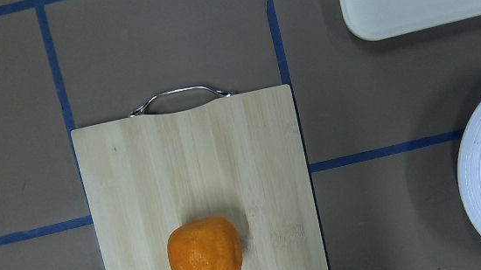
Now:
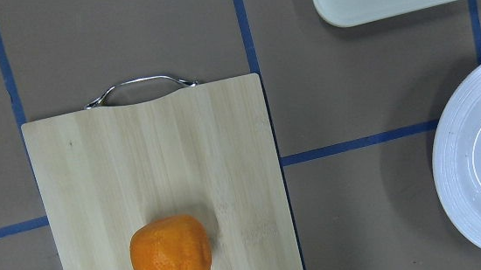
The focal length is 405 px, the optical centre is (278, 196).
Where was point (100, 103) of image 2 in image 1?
[142, 111]
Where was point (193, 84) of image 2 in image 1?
[228, 94]
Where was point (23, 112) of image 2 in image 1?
[72, 119]
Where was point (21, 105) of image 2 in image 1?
[71, 112]
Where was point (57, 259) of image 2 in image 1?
[99, 255]
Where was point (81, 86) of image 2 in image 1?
[126, 96]
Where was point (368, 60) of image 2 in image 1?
[395, 72]
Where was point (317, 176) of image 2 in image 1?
[344, 182]
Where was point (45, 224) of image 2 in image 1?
[90, 222]
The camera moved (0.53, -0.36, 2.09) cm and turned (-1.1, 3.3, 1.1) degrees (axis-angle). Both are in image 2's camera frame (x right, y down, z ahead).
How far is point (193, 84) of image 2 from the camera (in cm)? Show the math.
Same point in image 1: (228, 94)
Lens distortion: small
Corrected for the turn = (228, 94) rotated by (1.1, -3.3, -1.1) degrees = (202, 86)
Shift in x = 202 - 193 = 9 px, too small to triangulate
Depth by eye ≈ 41.6 cm
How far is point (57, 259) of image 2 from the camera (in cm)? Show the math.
Same point in image 1: (99, 255)
Lens distortion: small
Corrected for the turn = (99, 255) rotated by (1.1, -3.3, -1.1) degrees = (72, 252)
Shift in x = 72 - 57 = 15 px
Pixels from centre = 72 - 278 = -206 px
Depth = (focal length * move right - pixels from centre * move ahead) / shift = (405 * 0.53 - (-206) * 2.09) / 15 = (214.65 - (-430.54)) / 15 = 645.19 / 15 = 43.0 cm
